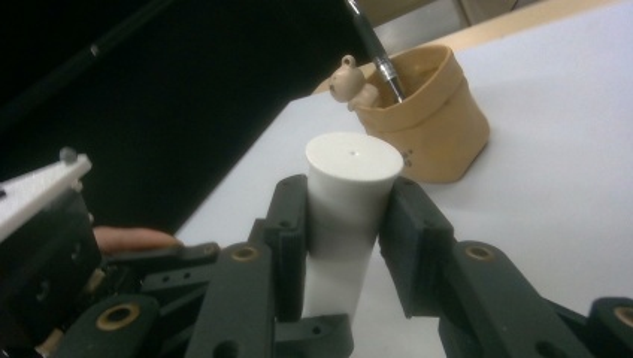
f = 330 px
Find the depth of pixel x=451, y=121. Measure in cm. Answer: 20.9 cm
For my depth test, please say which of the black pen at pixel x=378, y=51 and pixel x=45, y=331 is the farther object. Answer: the black pen at pixel x=378, y=51
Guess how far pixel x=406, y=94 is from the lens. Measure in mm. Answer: 253 mm
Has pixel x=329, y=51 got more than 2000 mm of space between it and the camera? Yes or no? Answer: no
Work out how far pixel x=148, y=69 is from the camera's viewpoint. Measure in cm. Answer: 72.1 cm
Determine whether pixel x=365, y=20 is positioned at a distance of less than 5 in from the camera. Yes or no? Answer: no
